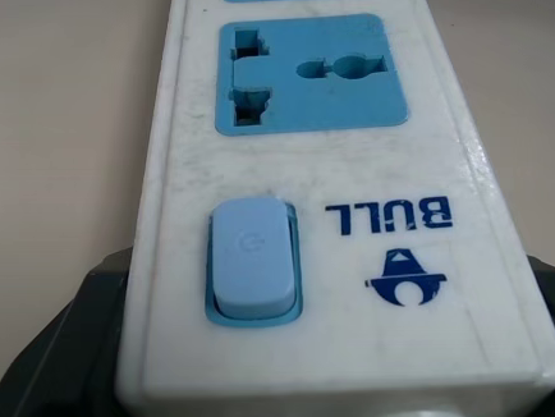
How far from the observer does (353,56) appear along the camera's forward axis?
0.09 m

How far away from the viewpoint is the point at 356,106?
85 mm

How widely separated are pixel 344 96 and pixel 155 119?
0.111ft

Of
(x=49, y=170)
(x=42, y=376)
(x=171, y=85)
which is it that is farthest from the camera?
(x=49, y=170)

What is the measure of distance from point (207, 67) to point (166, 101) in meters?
0.01

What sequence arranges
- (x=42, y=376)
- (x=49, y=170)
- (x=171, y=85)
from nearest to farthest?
(x=42, y=376)
(x=171, y=85)
(x=49, y=170)

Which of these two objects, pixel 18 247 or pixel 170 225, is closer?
pixel 170 225

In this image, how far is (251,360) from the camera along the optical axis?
2.44 inches

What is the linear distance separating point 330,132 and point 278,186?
0.044 ft

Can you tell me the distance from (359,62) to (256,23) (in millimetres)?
23

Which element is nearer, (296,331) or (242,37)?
(296,331)

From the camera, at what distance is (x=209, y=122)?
0.280 ft

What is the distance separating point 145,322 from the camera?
6.6cm

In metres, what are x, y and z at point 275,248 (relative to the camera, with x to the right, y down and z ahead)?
(0.000, 0.005, 0.068)

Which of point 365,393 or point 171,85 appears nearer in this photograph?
point 365,393

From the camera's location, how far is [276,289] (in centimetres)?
6.5

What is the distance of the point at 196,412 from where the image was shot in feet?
0.20

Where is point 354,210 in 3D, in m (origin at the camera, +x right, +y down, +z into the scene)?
(0.011, 0.000, 0.073)

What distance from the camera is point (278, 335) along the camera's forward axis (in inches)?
2.53

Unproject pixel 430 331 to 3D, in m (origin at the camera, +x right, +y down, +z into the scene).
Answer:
(0.019, 0.016, 0.064)

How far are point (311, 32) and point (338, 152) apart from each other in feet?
0.10

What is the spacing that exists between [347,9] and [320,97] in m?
0.03

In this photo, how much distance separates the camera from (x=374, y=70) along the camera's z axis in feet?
0.31
